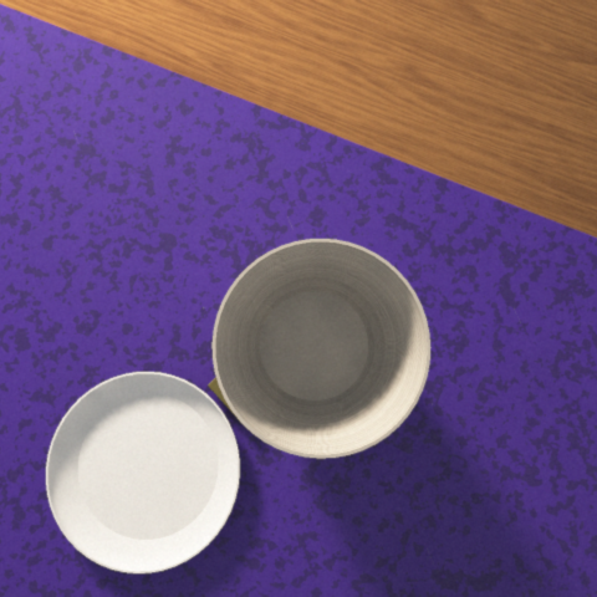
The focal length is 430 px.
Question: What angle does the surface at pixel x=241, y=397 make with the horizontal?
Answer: 83 degrees

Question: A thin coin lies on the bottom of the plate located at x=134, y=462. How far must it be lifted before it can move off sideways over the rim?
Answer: 1.5 cm

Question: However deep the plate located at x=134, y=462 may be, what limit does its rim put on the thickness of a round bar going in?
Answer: 18.1 cm

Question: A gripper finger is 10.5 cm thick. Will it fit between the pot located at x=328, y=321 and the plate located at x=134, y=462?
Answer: No

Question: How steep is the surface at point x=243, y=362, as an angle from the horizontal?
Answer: 80 degrees

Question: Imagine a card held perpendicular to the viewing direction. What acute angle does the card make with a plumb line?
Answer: 84 degrees

